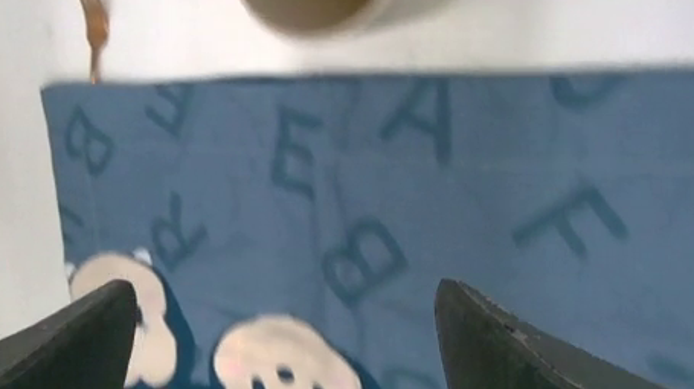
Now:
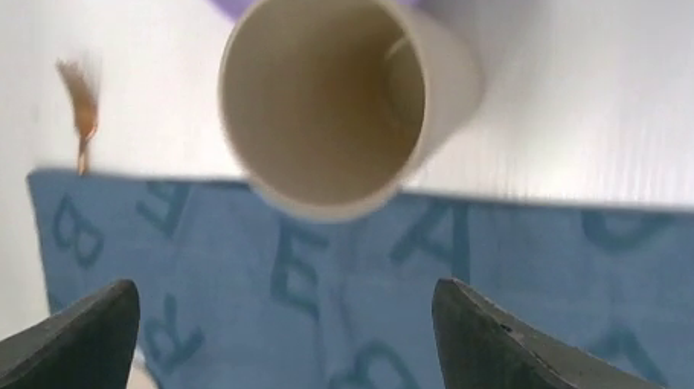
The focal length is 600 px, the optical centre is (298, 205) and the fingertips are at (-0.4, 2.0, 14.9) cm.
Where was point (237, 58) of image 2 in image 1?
out of view
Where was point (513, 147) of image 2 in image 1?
[490, 19]
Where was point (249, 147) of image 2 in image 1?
[259, 0]
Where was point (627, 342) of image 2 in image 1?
[592, 195]
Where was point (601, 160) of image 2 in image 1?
[569, 28]
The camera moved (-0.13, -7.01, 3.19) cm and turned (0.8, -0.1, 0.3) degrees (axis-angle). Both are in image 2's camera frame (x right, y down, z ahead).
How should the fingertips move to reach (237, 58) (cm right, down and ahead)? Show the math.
In image 1: out of view, so can't triangulate
Depth by eye ≈ 22.8 cm
Right of the camera = (x - centre x) · depth / focal length = (237 - 298) · 22.8 / 600 = -2.3 cm
Down from the camera = (y - centre y) · depth / focal length = (58 - 205) · 22.8 / 600 = -5.6 cm
Offset = (right, down, depth) - fingertips = (-2.3, -5.6, 22.8) - (-0.4, 2.0, 14.9) = (-1.9, -7.6, 7.9) cm
Would closing now pinch that exact spot? no
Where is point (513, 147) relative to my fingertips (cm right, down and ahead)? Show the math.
In image 1: (490, 19)
Lens distortion: small
Without the rotation = (490, 19) rotated by (-0.8, 0.1, -0.3) degrees = (489, 27)
Shift in y = 27 - 147 = -120 px
Pixels from centre = 27 - 205 = -178 px
Depth = (focal length · move down - pixels from centre · move ahead) / shift = (600 · (-7.01) - (-178) · 3.19) / (-120) = (-4206 - (-567.82)) / (-120) = -3638.18 / (-120) = 30.3 cm
Right of the camera = (x - centre x) · depth / focal length = (513 - 298) · 30.3 / 600 = 10.9 cm
Down from the camera = (y - centre y) · depth / focal length = (147 - 205) · 30.3 / 600 = -2.9 cm
Offset = (right, down, depth) - fingertips = (10.9, -2.9, 30.3) - (-0.4, 2.0, 14.9) = (11.3, -4.9, 15.4) cm
Would closing now pinch that exact spot? no
